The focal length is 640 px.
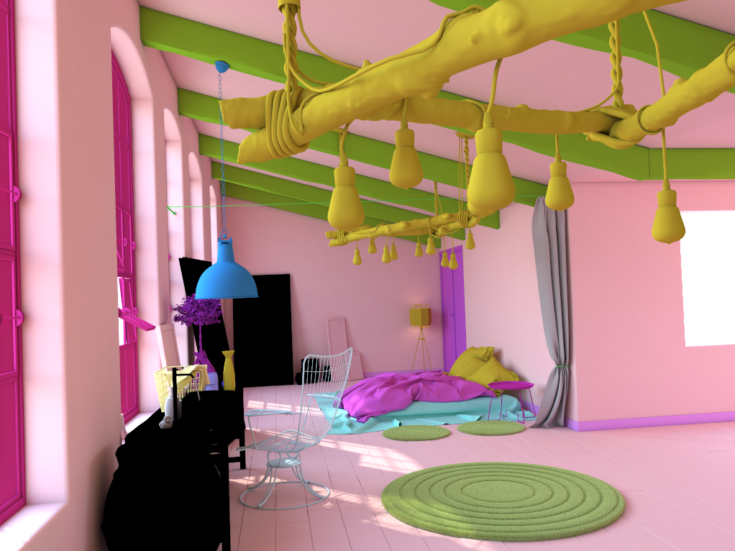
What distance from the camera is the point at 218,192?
12.3 meters

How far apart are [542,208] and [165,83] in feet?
14.5

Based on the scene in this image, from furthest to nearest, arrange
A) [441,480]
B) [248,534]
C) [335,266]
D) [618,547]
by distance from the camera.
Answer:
[335,266], [441,480], [248,534], [618,547]

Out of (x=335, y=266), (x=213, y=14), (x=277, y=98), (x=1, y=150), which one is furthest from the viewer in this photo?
(x=335, y=266)

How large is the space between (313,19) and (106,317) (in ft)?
8.69

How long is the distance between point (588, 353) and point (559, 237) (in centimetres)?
142

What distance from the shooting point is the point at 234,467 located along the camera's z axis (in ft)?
21.0

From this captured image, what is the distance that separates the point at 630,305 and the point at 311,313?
274 inches

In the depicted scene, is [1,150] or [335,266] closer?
[1,150]

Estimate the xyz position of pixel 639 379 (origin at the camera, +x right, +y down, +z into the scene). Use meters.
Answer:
(3.24, 1.24, 7.58)

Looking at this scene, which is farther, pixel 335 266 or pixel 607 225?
pixel 335 266

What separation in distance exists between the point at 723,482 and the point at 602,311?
8.48ft

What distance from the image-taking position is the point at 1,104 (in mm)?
3031

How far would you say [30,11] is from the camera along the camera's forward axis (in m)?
3.19

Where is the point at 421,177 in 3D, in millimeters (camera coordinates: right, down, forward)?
(160, -290, 1888)

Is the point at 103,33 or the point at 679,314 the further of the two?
the point at 679,314

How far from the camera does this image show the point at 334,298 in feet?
43.1

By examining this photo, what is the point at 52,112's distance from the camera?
10.4ft

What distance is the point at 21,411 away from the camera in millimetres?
3081

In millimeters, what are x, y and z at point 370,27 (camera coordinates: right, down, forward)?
(24, -1834, 4744)

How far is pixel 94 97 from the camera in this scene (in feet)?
12.6

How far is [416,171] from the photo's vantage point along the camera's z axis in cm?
187

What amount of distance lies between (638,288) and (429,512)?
4.35 metres
